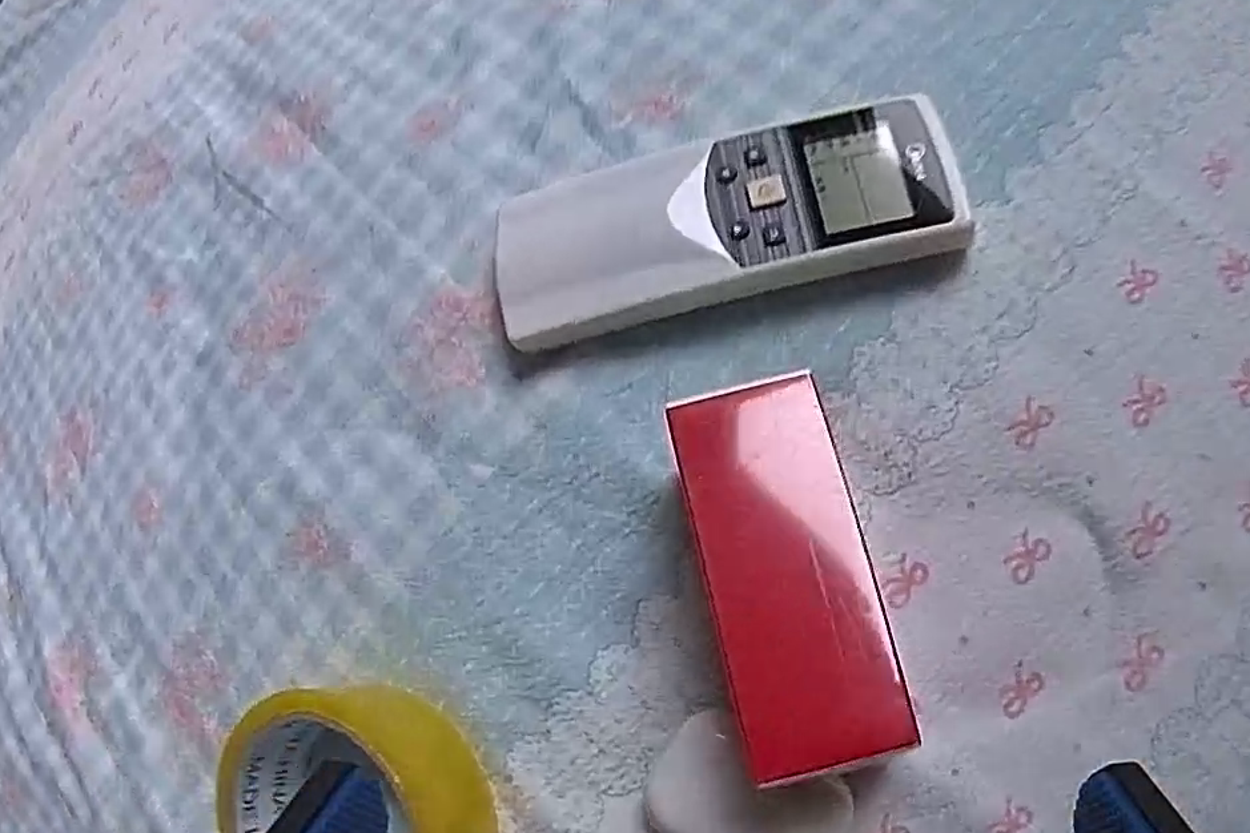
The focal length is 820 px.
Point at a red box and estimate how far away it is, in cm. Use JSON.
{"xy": [816, 683], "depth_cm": 18.9}
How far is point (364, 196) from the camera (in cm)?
29.0
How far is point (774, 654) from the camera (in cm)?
19.3
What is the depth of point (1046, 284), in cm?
23.4
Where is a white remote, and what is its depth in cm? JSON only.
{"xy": [845, 190], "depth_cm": 23.5}
